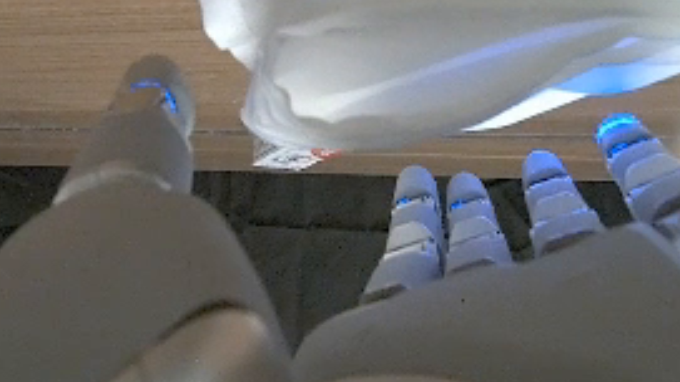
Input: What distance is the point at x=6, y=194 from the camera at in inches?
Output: ~33.7 in.
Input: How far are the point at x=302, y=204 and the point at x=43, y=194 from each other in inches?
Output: ~15.9 in.
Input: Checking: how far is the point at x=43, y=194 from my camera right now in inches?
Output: ~33.2 in.
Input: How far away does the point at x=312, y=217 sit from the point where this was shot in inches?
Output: ~31.3 in.
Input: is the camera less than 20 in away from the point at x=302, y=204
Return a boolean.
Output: False
